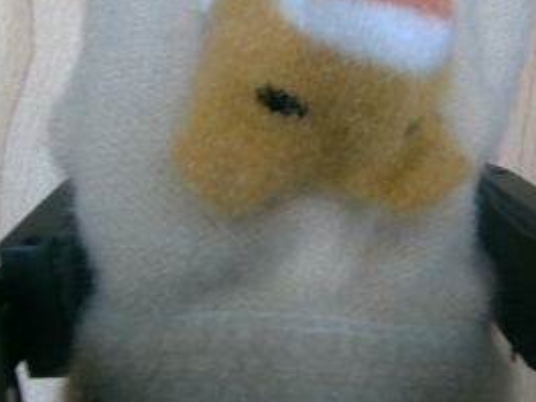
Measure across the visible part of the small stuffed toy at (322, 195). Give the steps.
Real span ≈ 7.4 cm
Edges: (75, 194), (473, 196)
Span in pixels = √((473 - 75)² + (196 - 194)²) = 398 px
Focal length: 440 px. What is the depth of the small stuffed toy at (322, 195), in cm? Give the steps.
Distance from the camera = focal length × real span / span in pixels = 440 × 7.4 / 398 = 8.2 cm
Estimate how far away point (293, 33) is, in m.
0.079
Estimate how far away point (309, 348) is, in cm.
6.9
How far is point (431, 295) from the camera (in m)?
0.077
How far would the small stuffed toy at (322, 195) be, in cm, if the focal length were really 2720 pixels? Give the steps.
Distance from the camera = focal length × real span / span in pixels = 2720 × 7.4 / 398 = 50.6 cm
